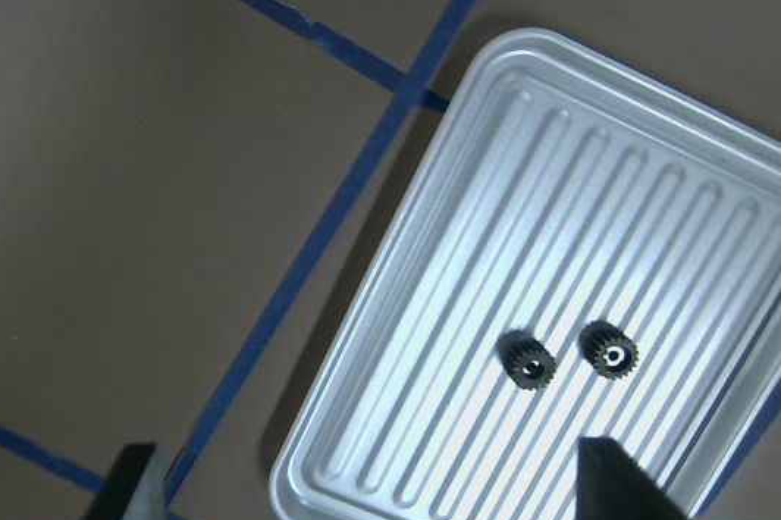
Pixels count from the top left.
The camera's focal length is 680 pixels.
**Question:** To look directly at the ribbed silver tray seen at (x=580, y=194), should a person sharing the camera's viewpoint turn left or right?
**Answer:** right

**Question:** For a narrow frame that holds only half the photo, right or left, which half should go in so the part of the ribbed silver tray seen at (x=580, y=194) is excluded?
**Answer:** left

